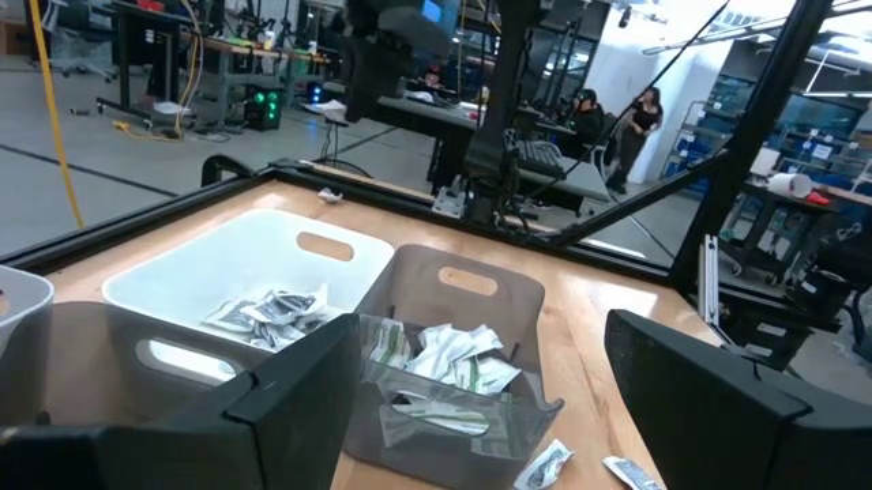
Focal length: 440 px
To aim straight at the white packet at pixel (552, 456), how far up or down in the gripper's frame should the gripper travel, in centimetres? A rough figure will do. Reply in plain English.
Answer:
About 19 cm down.
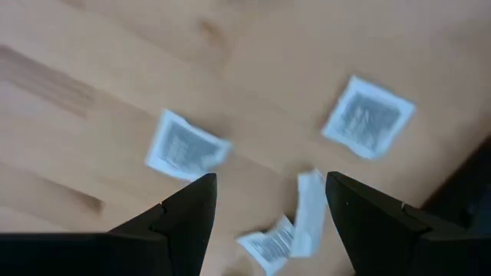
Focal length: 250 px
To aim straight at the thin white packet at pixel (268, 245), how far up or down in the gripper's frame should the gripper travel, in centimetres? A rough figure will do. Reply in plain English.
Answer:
About 13 cm down.
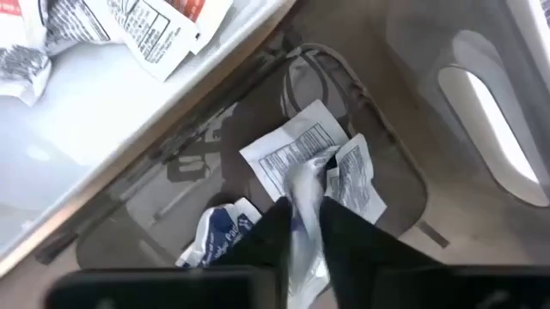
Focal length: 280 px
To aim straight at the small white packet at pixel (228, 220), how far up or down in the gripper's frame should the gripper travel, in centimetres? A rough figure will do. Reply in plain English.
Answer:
About 2 cm down.
